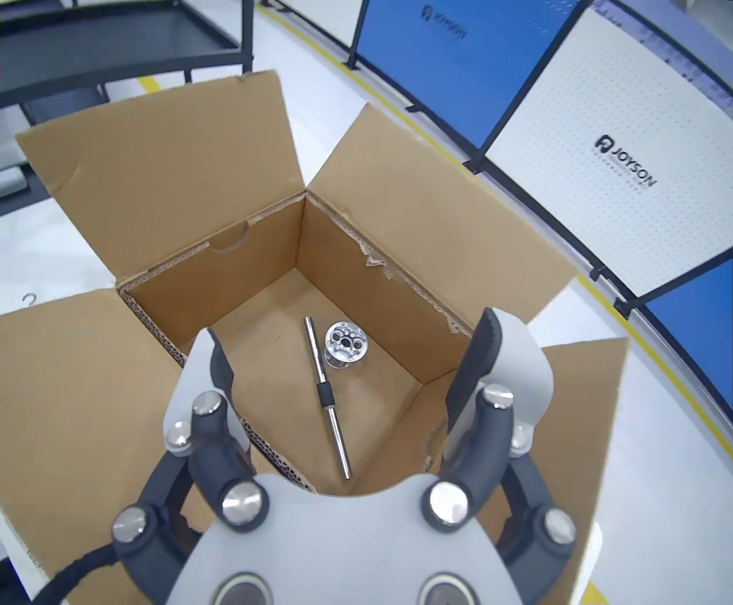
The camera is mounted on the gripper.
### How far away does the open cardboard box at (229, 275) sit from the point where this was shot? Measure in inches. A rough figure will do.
I'd estimate 13 inches.

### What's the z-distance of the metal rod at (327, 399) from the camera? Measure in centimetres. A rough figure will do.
36 centimetres from the camera.

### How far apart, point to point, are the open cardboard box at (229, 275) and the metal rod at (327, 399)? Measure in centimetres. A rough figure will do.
I'd say 20 centimetres.

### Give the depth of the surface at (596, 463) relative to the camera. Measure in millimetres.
That's 141 millimetres.

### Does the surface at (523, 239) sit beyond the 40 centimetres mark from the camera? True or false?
False

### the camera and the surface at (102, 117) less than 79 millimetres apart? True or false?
False

